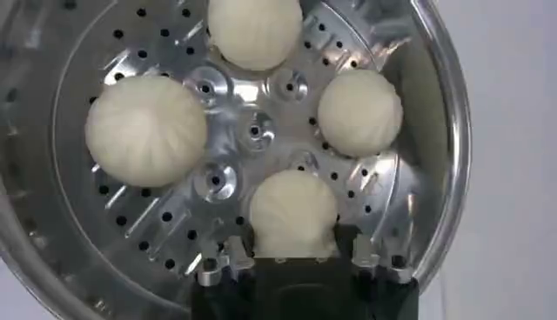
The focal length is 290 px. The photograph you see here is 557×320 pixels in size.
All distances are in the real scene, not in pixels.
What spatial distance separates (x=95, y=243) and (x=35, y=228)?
0.151 ft

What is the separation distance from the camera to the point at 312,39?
25.4 centimetres

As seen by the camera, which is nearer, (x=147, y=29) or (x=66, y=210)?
(x=66, y=210)

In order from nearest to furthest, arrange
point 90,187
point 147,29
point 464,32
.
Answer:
point 90,187 < point 147,29 < point 464,32

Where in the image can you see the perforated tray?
(252,130)

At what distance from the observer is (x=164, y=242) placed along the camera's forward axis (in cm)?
20.2

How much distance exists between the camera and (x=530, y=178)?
35.7 centimetres

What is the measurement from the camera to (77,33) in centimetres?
19.3

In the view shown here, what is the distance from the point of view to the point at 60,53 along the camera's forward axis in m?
0.184

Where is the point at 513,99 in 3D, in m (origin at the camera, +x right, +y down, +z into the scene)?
(0.307, -0.085, 0.369)

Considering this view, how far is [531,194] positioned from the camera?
0.354 m

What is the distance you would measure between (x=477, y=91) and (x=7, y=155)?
48.9 cm

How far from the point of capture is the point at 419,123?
0.230m

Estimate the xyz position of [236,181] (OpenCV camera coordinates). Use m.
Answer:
(-0.035, 0.013, 0.223)

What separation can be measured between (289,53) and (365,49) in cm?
7.9

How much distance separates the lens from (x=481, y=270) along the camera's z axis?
375mm

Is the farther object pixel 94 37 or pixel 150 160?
pixel 94 37

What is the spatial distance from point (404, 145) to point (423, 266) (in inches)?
4.01
